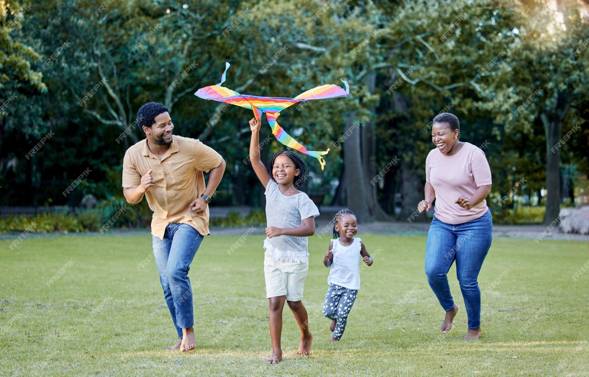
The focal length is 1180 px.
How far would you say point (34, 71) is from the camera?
85.1 feet

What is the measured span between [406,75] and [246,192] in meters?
34.3

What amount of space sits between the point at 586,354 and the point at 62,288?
8.23 metres

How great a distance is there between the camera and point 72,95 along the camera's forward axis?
122 ft

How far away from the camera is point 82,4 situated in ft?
103

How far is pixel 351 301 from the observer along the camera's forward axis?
36.5 ft

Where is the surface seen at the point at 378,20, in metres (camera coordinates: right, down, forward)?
(2.73, -5.45, 38.53)

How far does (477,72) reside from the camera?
39469 millimetres

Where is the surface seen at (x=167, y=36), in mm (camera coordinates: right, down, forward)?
(-3564, -4263, 33281)

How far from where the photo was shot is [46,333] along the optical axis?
433 inches

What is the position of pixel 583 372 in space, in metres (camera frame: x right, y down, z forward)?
(2.08, 1.32, 8.51)

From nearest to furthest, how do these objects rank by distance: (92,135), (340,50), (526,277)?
(526,277)
(340,50)
(92,135)

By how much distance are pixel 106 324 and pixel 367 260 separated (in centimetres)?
277

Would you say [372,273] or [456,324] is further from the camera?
[372,273]

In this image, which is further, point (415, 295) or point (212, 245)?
point (212, 245)

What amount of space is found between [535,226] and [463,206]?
3362 centimetres

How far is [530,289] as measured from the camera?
54.9 feet

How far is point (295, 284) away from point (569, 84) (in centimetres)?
3165

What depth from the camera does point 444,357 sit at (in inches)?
375

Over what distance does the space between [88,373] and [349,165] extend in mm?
34360

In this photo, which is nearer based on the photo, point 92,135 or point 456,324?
point 456,324

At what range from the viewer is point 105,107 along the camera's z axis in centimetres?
4009

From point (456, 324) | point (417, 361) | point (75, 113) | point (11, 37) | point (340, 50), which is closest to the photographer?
point (417, 361)
